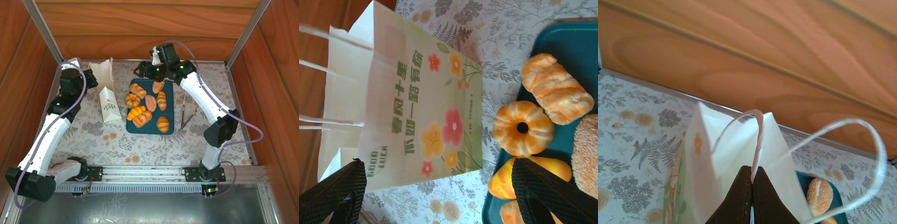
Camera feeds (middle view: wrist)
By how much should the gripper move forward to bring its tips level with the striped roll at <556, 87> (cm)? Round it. 19
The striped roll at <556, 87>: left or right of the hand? right
